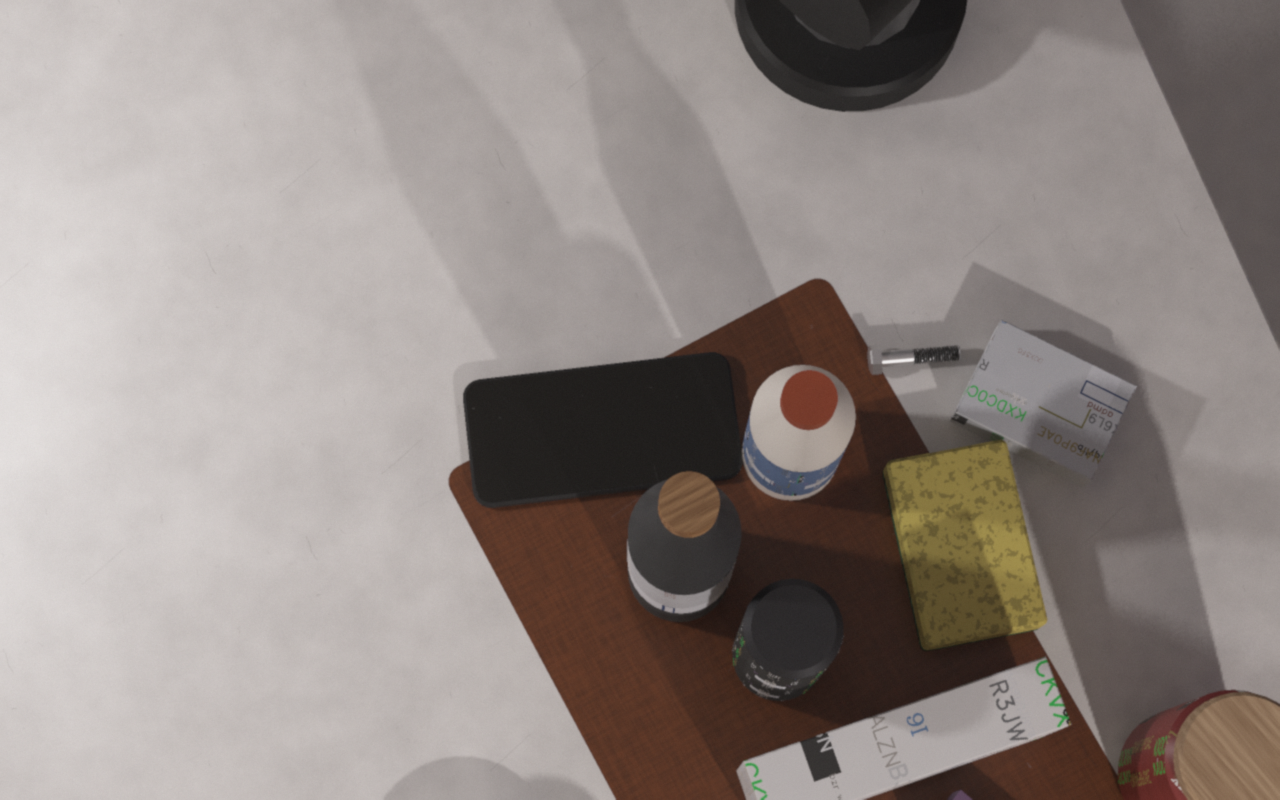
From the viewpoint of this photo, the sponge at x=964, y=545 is 1.32 metres away.
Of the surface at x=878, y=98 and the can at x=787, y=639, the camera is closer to the can at x=787, y=639.
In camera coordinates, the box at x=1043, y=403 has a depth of 1.34 metres.
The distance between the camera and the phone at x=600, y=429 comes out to 1.35 metres.
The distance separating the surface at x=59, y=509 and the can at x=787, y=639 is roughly 0.45 metres.
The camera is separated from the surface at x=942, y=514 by 1.32 metres.
